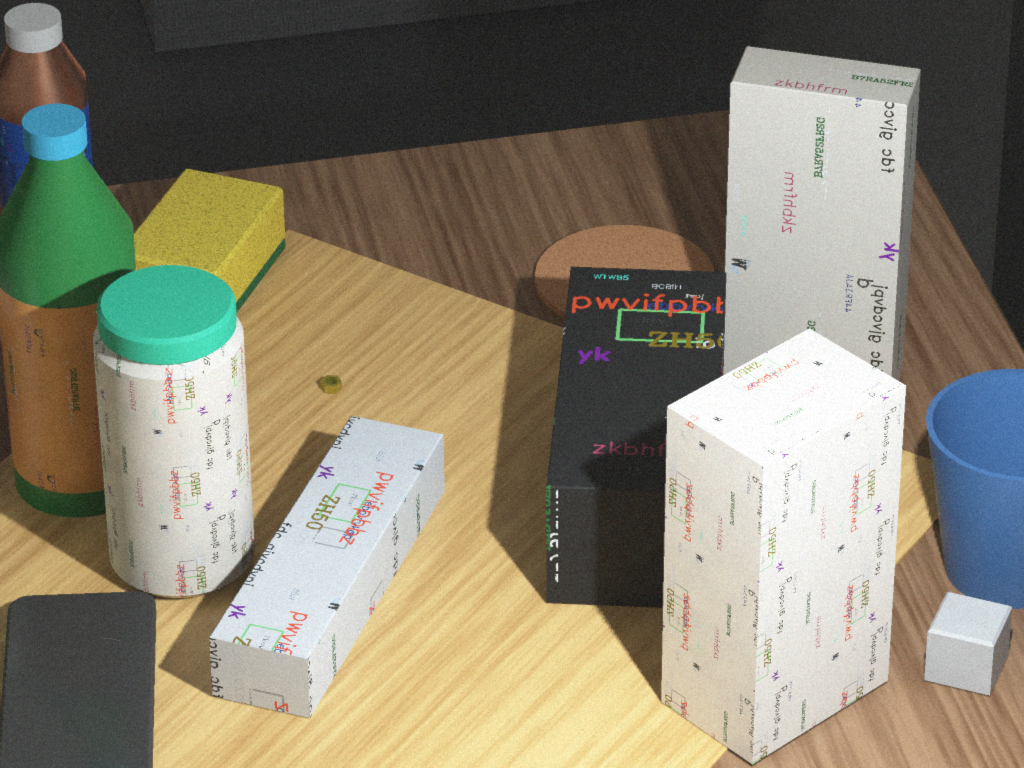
(1) please estimate depth for the box at (819, 204)
Solution: Around 2.08m.
(2) Taking depth into account, what's the distance between the jar at (174, 431) and the cube at (968, 643)?
Solution: Around 0.38m.
(3) Estimate the distance from the camera to the jar at (174, 431).
Solution: Around 1.95m.
(4) If you stretched a string from pixel (660, 322) straight to the box at (819, 204), how long would it be?
Solution: Around 0.10m.
(5) Where along the depth axis is the cube at (968, 643), counting from the camera?
Solution: Around 1.94m.
(6) If you measured straight from pixel (129, 255) to pixel (851, 688) with a ruler, what would you get?
Solution: Around 0.40m.
(7) Give the depth of pixel (280, 297) relative to the camera.
Solution: Around 2.22m.
(8) Please compare pixel (851, 688) and pixel (137, 225) and say which is nearer to the camera.
Solution: Pixel (851, 688).
